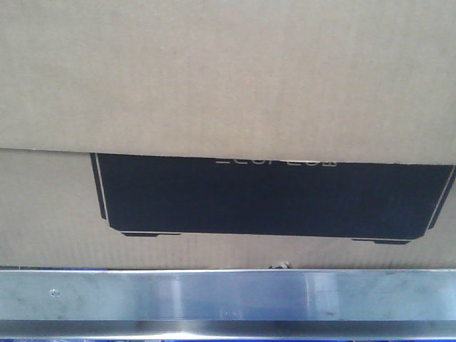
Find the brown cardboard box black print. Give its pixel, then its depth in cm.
(142, 157), 24.0 cm
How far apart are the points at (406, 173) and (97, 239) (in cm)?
23.6
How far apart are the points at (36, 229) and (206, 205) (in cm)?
13.4
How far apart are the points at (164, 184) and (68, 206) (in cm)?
7.5
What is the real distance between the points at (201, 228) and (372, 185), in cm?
13.1
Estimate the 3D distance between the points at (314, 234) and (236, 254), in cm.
6.4
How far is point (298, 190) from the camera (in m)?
0.25
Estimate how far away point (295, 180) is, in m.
0.25
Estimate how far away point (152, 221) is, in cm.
26.8
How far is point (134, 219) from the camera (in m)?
0.27
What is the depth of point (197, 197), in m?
0.26
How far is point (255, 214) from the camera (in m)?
0.27
